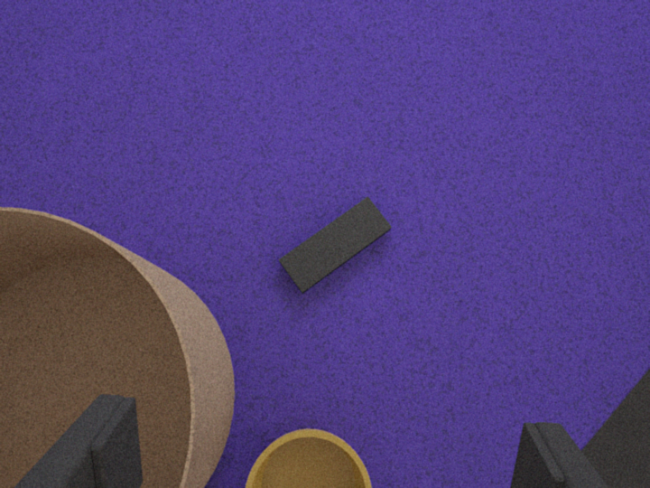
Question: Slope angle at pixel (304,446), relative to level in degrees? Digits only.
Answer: 0

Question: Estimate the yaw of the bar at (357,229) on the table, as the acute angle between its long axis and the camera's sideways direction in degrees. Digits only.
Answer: 36

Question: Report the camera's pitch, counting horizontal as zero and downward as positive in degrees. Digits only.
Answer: 78

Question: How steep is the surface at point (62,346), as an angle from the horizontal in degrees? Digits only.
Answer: 0

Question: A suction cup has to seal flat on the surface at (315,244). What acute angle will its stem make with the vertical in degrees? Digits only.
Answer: 0

